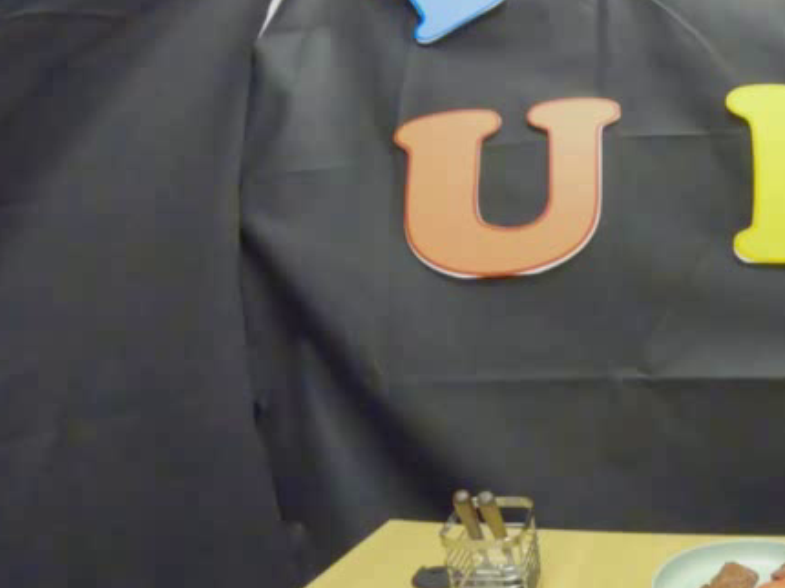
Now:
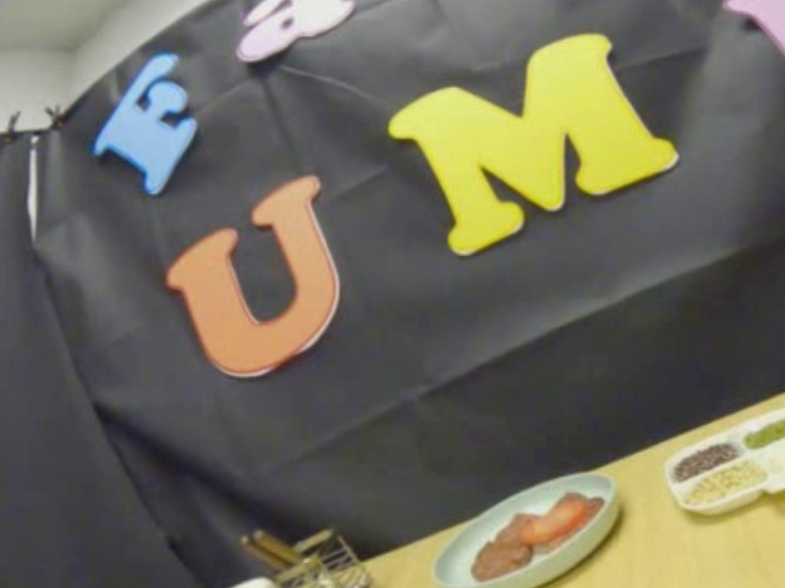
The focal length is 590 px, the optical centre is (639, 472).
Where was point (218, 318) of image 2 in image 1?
[437, 198]
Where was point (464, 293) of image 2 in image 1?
[723, 297]
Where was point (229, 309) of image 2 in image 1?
[455, 194]
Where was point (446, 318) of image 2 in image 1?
[691, 313]
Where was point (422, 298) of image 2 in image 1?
[677, 282]
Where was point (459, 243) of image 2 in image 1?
[743, 247]
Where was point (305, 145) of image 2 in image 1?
[622, 69]
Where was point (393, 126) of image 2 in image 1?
[731, 98]
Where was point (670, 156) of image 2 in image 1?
out of view
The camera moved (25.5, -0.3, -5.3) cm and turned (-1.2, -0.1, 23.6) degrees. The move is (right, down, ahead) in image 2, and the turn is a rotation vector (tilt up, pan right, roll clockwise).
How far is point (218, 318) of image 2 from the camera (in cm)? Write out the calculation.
Match in image 1: (437, 198)
Lens distortion: too large to triangulate
Estimated depth ~ 74.8 cm
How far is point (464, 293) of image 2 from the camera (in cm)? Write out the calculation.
Match in image 1: (723, 297)
Lens distortion: too large to triangulate
Estimated depth ~ 77.7 cm
